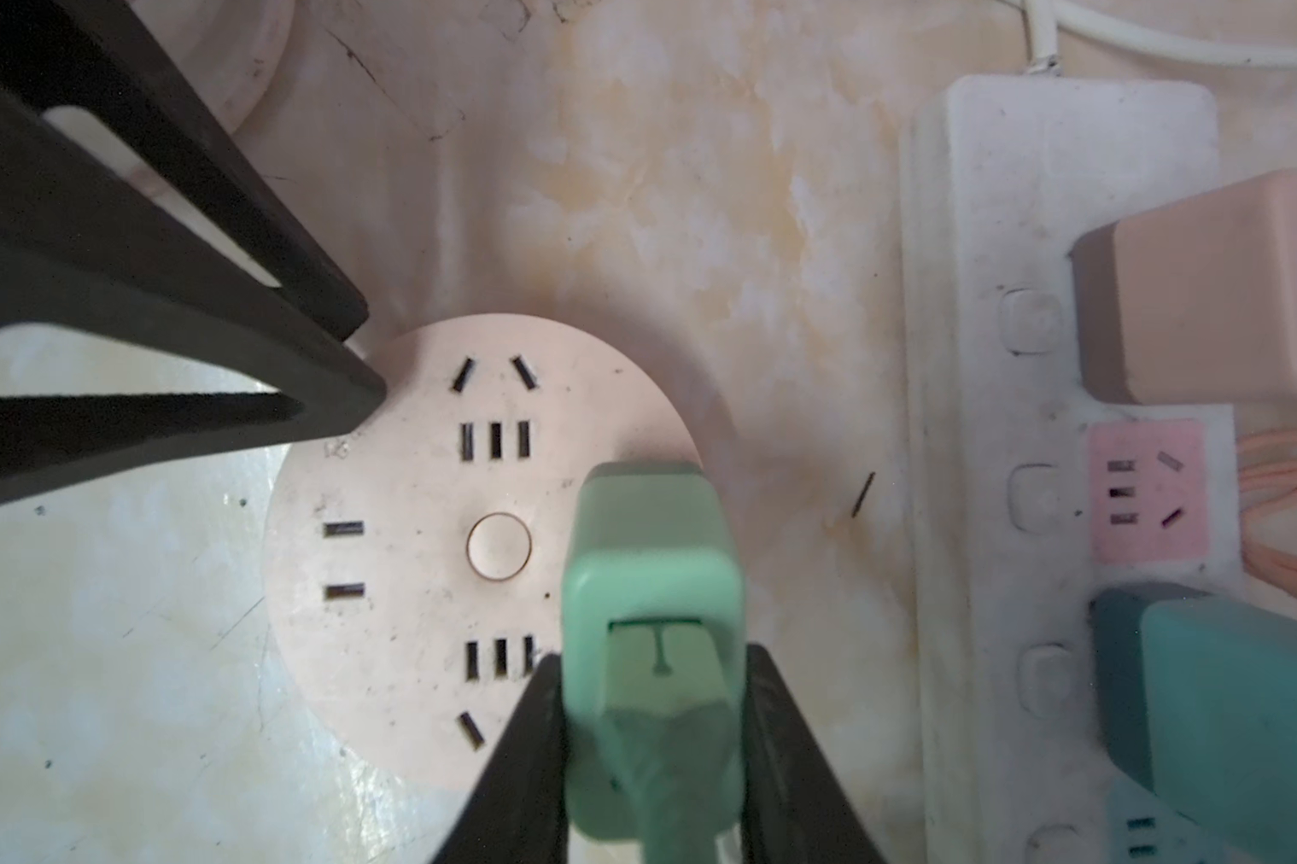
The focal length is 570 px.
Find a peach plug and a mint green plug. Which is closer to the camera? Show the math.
Peach plug: at (1224, 291), depth ≈ 11.2 cm
Mint green plug: at (657, 575), depth ≈ 7.9 cm
Compare the depths: 7.9 < 11.2
Closer to the camera: mint green plug
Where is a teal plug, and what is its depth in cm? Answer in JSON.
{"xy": [1277, 709], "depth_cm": 10.7}
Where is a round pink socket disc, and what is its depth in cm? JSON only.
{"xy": [389, 575], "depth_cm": 12.7}
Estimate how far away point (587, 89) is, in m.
0.165
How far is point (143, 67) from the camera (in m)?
0.092
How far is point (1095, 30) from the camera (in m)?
0.177
